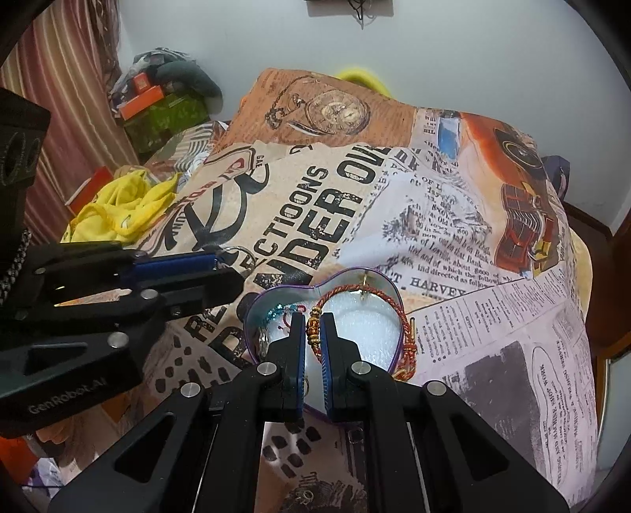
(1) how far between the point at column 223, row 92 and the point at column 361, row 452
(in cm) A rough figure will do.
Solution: about 178 cm
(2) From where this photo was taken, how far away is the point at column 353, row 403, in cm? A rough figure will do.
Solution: about 7 cm
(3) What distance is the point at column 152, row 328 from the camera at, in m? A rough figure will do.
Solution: about 0.07 m
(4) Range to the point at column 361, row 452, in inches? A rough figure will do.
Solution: about 4 in
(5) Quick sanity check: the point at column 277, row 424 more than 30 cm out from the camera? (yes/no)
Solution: no
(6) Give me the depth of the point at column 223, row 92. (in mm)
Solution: about 1261 mm
